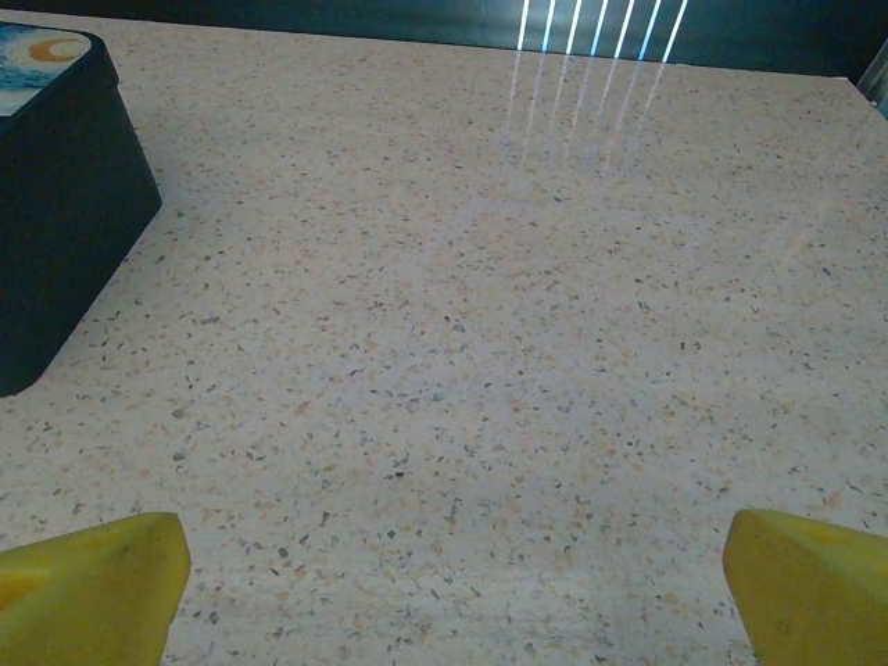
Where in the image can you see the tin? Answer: <63, 208>
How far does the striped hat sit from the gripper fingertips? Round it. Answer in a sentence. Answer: No striped hat in view, so I can't say.
